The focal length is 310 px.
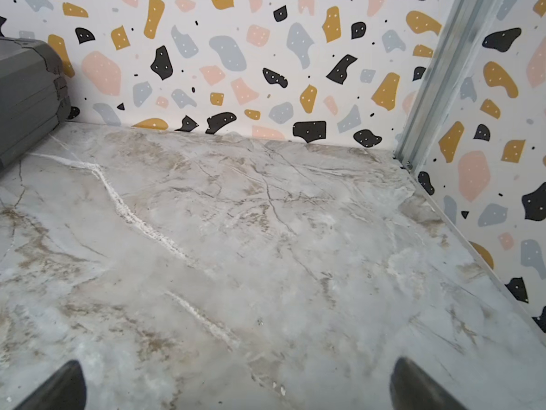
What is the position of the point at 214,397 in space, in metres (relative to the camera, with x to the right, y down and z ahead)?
(-0.036, 0.108, 0.189)

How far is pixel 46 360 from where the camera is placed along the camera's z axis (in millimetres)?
183

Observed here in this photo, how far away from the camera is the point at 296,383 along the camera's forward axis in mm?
206

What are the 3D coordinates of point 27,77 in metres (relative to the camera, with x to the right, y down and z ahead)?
(-0.278, -0.135, 0.320)

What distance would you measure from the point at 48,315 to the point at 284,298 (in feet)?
0.563

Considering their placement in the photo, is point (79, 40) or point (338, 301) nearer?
point (338, 301)

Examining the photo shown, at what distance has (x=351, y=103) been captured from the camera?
508mm

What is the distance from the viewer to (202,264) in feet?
0.874

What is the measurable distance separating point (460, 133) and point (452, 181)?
6.3 cm

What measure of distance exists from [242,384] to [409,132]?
0.456 meters

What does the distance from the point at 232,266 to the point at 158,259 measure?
0.064 metres

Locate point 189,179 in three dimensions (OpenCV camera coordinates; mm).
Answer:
(-101, -29, 360)

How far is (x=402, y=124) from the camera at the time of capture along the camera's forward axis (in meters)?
0.534

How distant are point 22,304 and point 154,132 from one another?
0.943 feet

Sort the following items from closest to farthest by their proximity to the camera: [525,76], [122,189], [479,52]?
[122,189]
[525,76]
[479,52]

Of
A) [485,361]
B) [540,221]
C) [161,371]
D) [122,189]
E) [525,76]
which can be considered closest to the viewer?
[161,371]

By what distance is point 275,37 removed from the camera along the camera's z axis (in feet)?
1.452

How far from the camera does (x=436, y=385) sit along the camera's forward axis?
3.35 inches

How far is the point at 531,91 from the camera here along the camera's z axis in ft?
1.256

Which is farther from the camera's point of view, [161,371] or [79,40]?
[79,40]

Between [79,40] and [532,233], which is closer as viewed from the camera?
[532,233]

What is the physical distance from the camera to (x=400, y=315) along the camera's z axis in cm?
26.5

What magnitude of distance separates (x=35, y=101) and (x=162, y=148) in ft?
0.507
